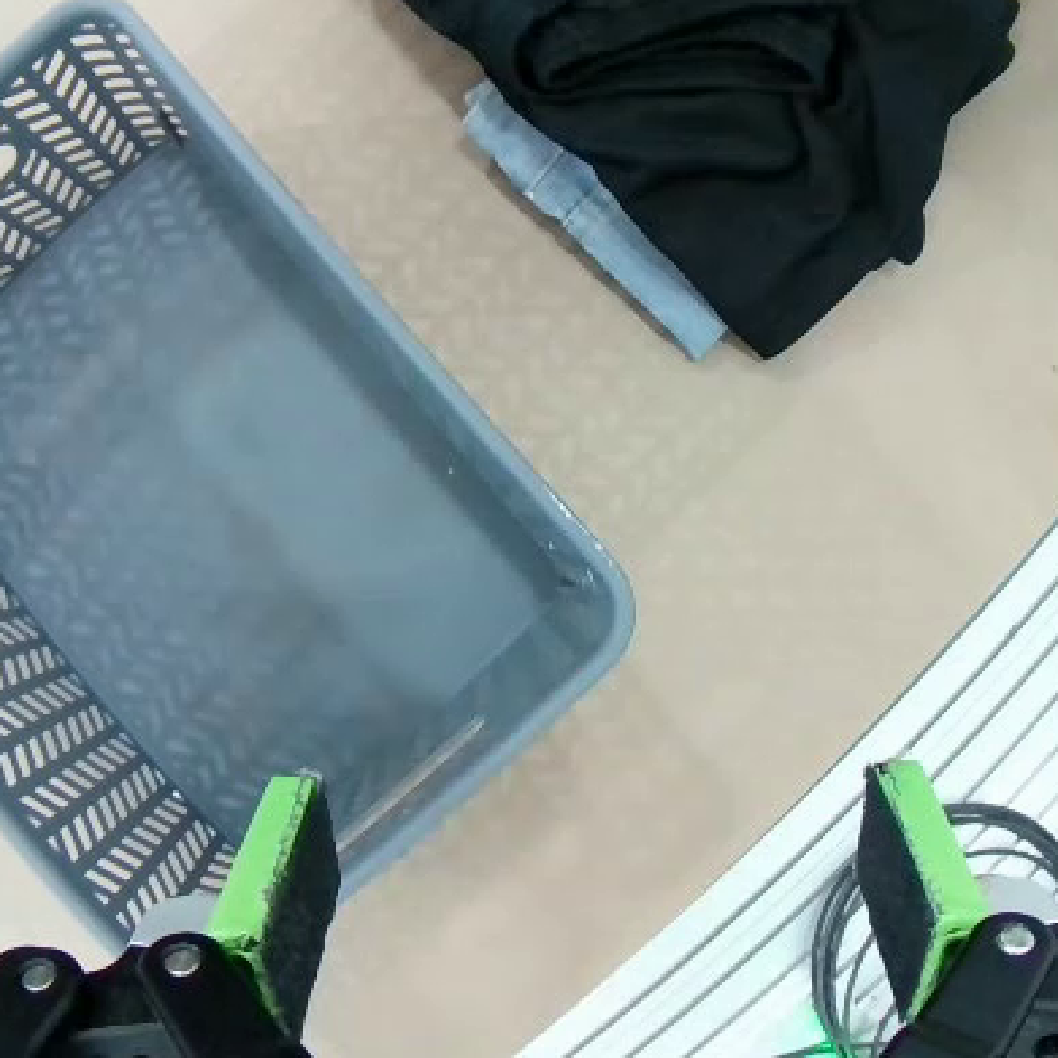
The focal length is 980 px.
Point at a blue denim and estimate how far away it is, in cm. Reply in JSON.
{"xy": [550, 177], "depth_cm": 40.5}
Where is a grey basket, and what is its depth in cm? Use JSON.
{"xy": [171, 529], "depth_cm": 41.0}
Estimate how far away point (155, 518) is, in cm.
41.0
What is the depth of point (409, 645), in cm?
41.8
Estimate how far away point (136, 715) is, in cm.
40.8
